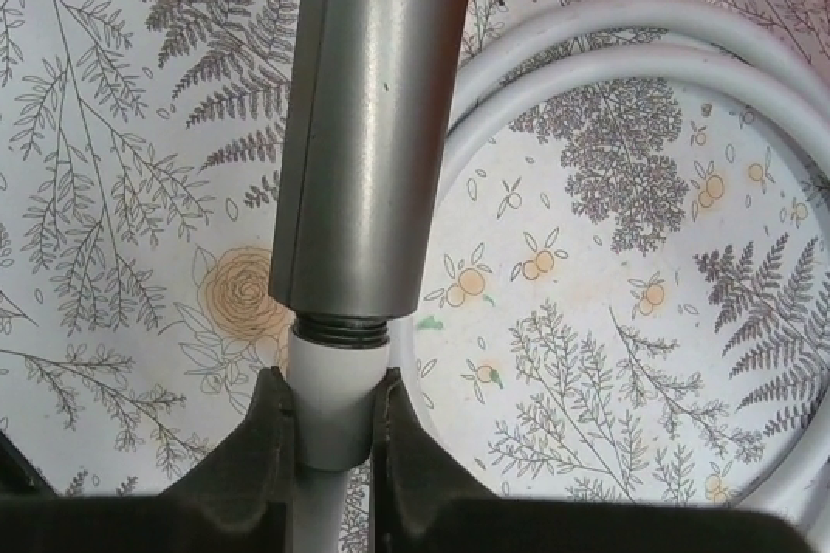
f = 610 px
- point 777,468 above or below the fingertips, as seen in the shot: below
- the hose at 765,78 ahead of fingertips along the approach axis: 17.9 cm
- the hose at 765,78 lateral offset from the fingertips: right: 19.4 cm
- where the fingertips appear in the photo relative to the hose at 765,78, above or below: below
